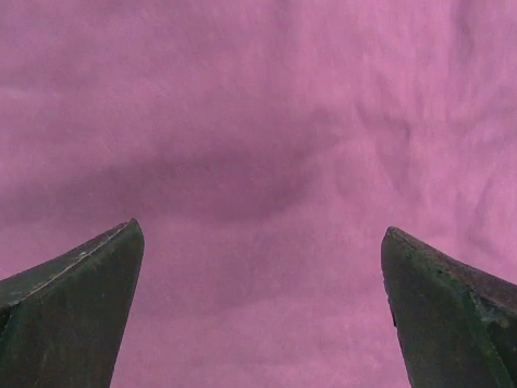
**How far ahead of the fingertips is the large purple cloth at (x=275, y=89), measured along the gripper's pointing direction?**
53 millimetres.

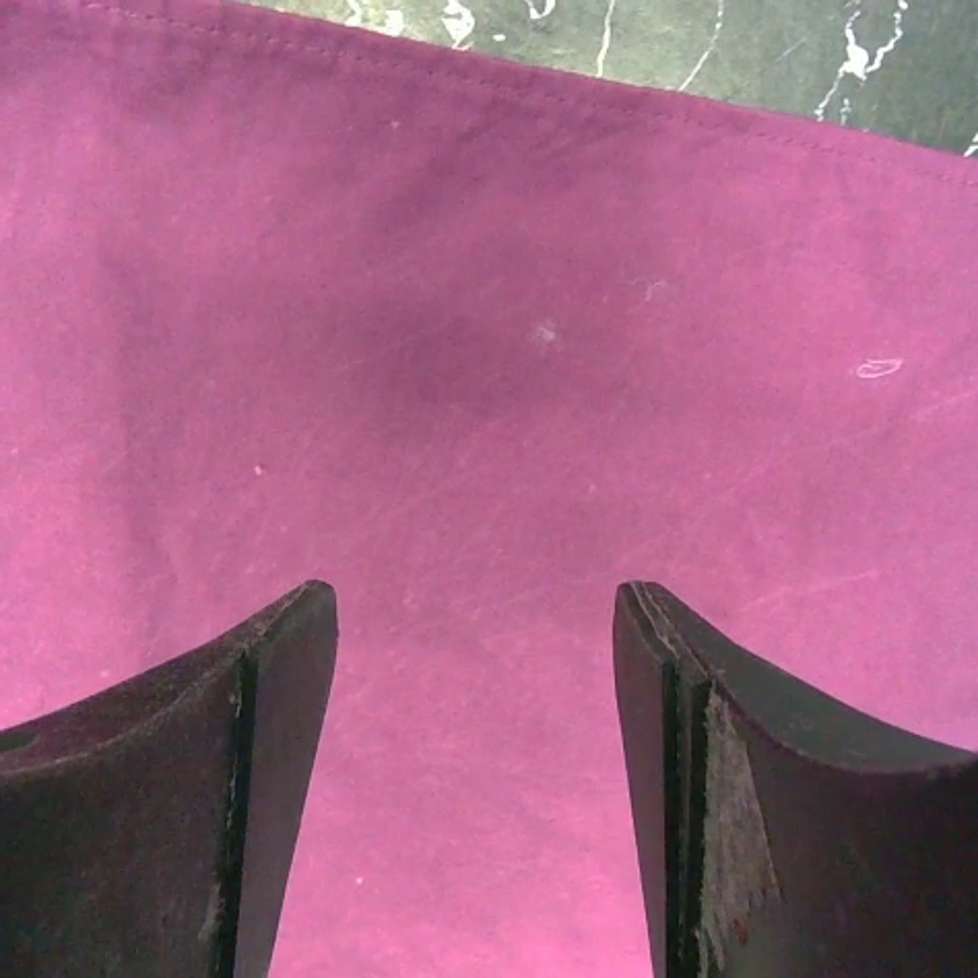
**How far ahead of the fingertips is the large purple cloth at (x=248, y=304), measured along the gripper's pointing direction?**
77 millimetres.

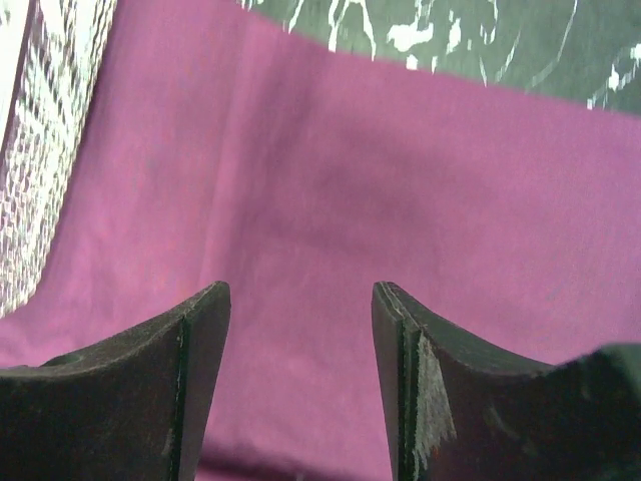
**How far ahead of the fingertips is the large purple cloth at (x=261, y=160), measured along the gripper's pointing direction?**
101 millimetres.

